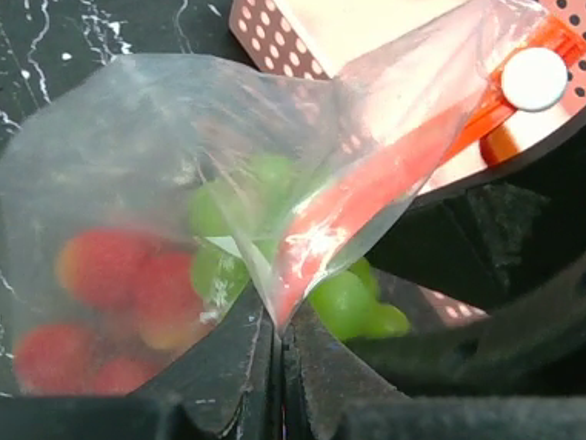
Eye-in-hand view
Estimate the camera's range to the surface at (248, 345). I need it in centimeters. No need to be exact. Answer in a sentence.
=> The surface at (248, 345) is at a depth of 10 centimeters.
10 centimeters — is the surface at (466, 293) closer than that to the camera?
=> No
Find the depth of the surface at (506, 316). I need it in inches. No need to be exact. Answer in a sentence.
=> The surface at (506, 316) lies at roughly 5 inches from the camera.
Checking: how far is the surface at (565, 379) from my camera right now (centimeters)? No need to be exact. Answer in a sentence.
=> The distance from the camera to the surface at (565, 379) is 11 centimeters.
